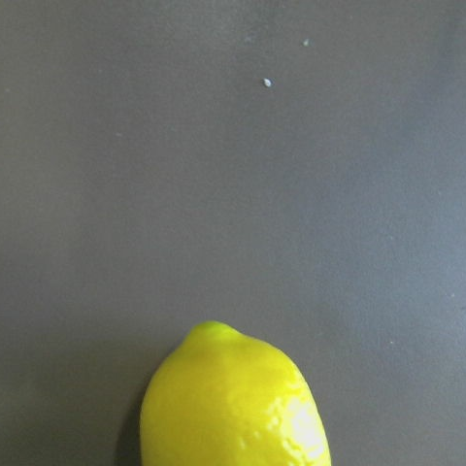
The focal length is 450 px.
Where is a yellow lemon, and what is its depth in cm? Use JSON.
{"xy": [227, 402], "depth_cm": 13.0}
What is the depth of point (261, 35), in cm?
18.7
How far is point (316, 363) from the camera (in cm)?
18.9
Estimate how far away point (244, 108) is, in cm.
18.6
